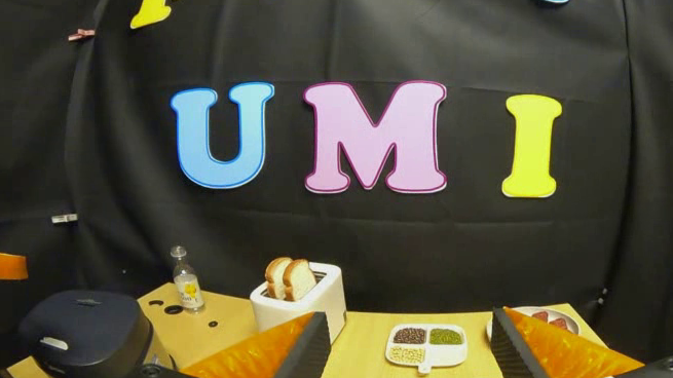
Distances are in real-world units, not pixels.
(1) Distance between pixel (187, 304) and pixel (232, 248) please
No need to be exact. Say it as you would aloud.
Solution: Twenty-three centimetres.
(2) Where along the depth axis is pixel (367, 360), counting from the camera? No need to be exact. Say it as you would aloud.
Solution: Fifty-seven centimetres.
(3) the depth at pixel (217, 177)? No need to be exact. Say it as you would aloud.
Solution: Eighty-seven centimetres.
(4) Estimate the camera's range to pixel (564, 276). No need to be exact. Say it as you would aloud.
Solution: Seventy-eight centimetres.
